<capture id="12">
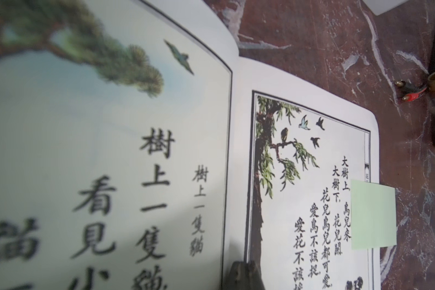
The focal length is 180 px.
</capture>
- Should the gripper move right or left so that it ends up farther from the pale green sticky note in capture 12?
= left
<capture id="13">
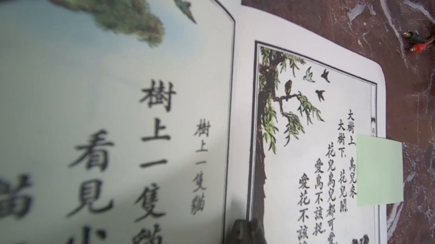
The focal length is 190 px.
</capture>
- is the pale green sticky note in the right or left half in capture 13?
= right
